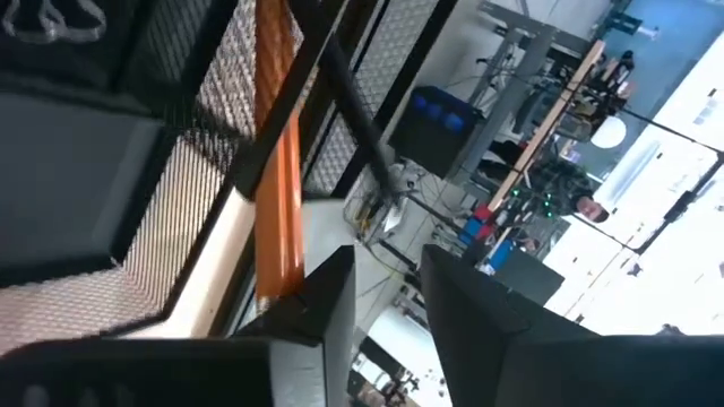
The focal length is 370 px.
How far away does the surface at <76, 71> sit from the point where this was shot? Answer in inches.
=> About 4.6in
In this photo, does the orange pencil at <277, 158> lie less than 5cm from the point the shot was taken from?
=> No
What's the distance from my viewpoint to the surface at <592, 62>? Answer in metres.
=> About 2.213m
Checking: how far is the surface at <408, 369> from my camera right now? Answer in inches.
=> About 220.2in
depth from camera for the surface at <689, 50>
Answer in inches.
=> About 151.5in
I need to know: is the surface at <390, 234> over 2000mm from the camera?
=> Yes
